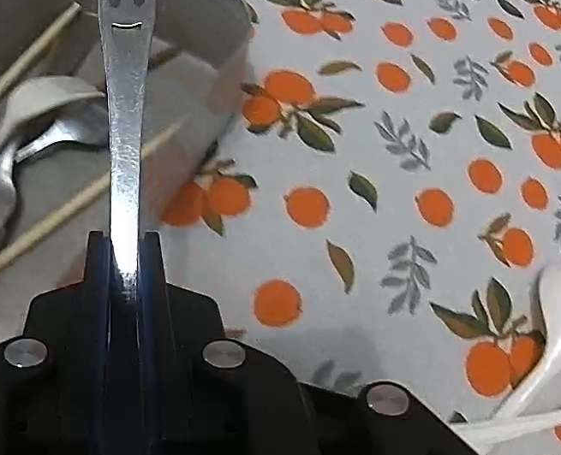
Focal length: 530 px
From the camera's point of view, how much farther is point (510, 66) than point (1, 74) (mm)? About 79 mm.
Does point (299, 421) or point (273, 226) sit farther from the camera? Point (273, 226).
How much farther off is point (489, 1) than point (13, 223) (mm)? About 140 mm.
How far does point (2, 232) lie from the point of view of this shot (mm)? About 207 mm.
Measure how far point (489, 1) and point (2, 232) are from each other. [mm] About 358 mm.
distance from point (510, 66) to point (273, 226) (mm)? About 206 mm.
